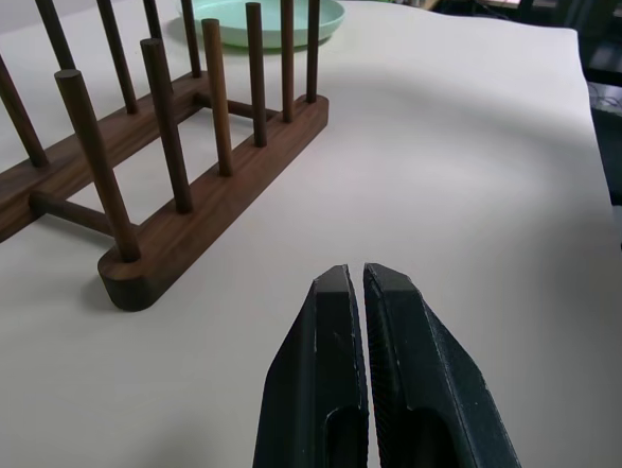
<question>How far away from the viewer does the spot at pixel [304, 215] sit in centimeters? Tell me briefly.</question>
<answer>Approximately 23.7 centimetres.</answer>
<question>Calculate the distance from the spot at pixel [201, 256] to the spot at pixel [458, 196]. [centimeters] Answer in a sentence.</question>
<answer>The distance is about 15.4 centimetres.</answer>
<question>Give the depth of the spot at pixel [427, 256] relative to the camera. [centimeters] Answer in a sentence.</question>
<answer>The spot at pixel [427, 256] sits about 21.4 centimetres away.</answer>
<question>Tell me if the spot at pixel [84, 140] is nearer to the camera than 30 centimetres.</question>
<answer>Yep</answer>
<question>whether the spot at pixel [246, 153] is farther from the viewer than the spot at pixel [201, 256]</question>
<answer>Yep</answer>
<question>Quick one: depth of the spot at pixel [162, 127] in centimeters? Answer in a sentence.</question>
<answer>That's 17.8 centimetres.</answer>
<question>What distance separates the spot at pixel [458, 196] from the camera in centimeters? Tell me briefly.</question>
<answer>Approximately 25.5 centimetres.</answer>
